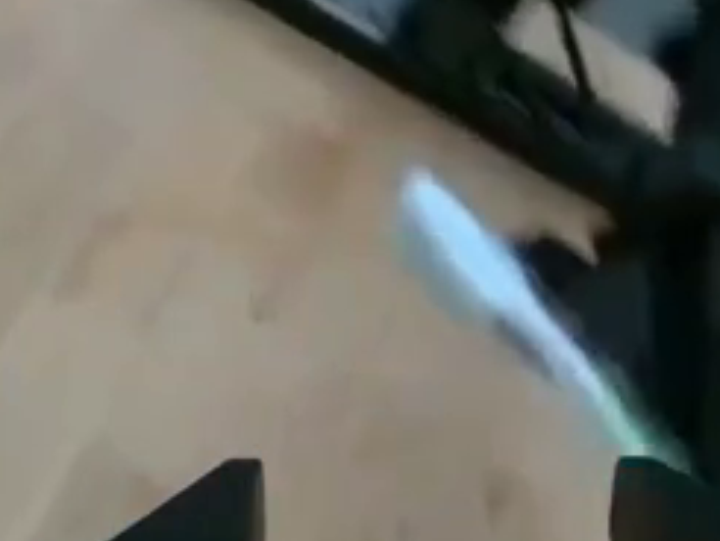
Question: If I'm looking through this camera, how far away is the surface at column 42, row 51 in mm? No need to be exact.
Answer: 439 mm.

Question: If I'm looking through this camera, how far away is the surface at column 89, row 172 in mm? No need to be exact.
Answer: 411 mm.

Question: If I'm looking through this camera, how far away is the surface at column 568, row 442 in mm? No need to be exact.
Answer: 441 mm.

